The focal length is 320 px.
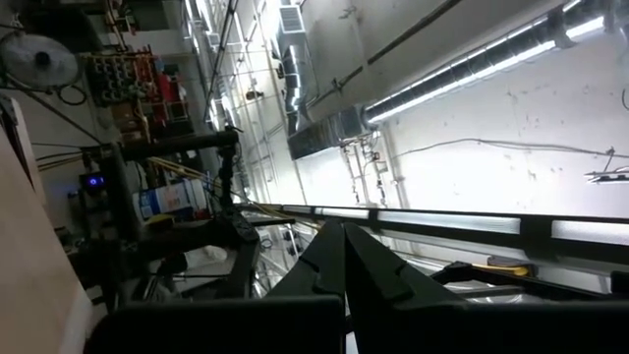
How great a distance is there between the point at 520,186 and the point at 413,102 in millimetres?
866

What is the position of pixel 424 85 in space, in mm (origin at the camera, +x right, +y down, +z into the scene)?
(701, -623, 2082)

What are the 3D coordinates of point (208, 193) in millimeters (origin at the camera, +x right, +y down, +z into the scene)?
(-371, 46, 1088)

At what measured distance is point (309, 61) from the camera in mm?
3718

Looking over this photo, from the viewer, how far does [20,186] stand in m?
0.342

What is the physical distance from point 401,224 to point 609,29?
132.5 cm

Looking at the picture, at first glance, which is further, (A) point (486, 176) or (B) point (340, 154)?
(B) point (340, 154)

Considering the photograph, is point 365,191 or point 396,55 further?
point 365,191

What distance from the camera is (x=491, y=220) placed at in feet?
4.660

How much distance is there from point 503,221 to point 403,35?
5.674 feet

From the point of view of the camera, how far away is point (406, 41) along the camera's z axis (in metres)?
2.484

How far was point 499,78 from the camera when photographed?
191.5 centimetres

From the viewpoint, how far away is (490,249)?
1404mm

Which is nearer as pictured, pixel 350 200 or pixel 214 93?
pixel 350 200

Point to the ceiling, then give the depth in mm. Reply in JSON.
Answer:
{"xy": [472, 175], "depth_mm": 2235}

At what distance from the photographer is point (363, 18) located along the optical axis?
285.0 cm

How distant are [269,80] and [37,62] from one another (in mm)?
2532

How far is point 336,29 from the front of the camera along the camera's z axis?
3227 mm
